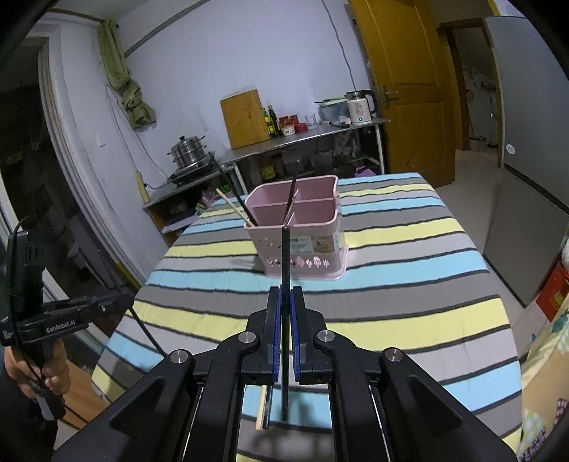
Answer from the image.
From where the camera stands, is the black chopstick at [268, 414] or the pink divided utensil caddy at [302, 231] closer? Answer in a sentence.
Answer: The black chopstick is nearer the lens.
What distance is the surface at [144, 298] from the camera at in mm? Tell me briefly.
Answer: 442 millimetres.
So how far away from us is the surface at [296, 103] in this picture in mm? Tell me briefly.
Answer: Somewhere near 1511 millimetres.
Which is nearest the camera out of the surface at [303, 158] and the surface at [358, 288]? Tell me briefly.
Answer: The surface at [358, 288], it seems.
